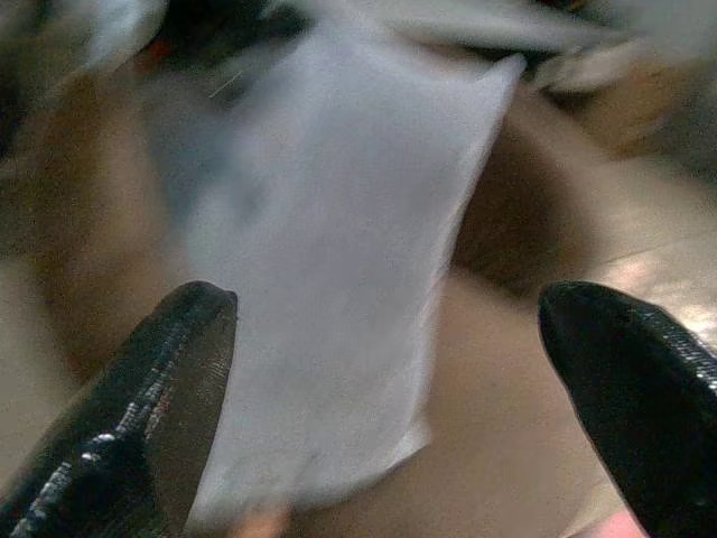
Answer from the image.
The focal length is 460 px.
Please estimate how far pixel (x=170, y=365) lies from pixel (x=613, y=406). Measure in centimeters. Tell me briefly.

Roughly 7.3 cm in a straight line.

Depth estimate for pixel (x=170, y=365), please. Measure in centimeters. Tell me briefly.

Somewhere near 6.7 cm.

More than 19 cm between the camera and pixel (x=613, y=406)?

no

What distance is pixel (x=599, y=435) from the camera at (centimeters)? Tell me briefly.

Approximately 8.5 cm.

